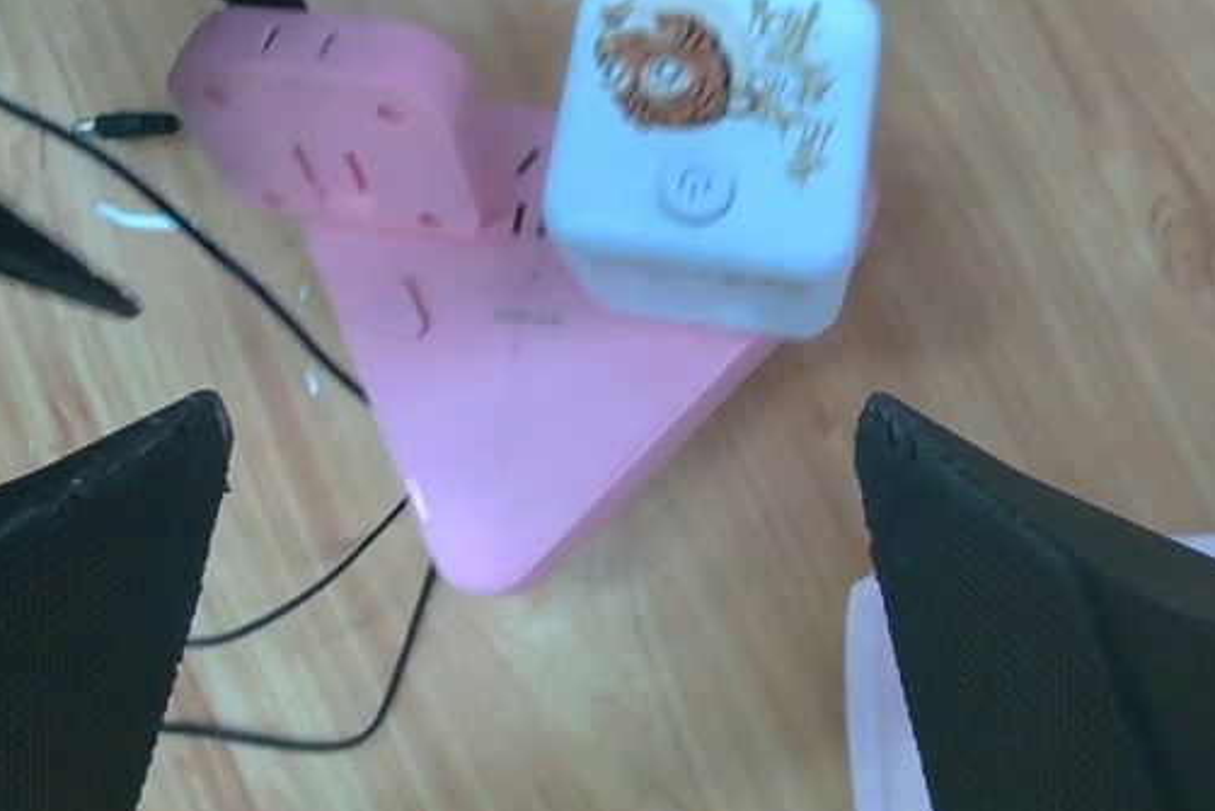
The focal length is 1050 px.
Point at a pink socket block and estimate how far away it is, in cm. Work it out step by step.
Pixel: (543, 395)
Edge pixels: (197, 32), (638, 488)
Size in the image = √((638 − 197)² + (488 − 32)²) = 634 px
Physical size ≈ 13.6 cm
Depth = focal length × physical size ÷ size in the image = 1050 × 13.6 ÷ 634 = 22.5 cm
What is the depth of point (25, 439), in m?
0.31
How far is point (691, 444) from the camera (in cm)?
27.4
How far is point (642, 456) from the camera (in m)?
0.23
